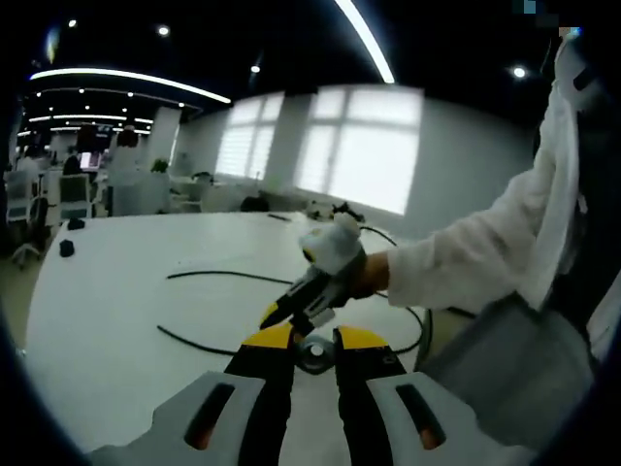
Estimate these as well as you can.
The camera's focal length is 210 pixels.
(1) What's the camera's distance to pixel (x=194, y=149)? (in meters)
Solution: 3.988 m
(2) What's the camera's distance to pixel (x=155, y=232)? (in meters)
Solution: 0.626 m
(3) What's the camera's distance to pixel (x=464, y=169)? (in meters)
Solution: 1.762 m
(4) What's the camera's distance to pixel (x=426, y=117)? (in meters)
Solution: 1.884 m
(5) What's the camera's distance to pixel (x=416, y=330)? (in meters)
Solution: 0.422 m
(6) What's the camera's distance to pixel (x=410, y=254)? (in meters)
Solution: 0.260 m
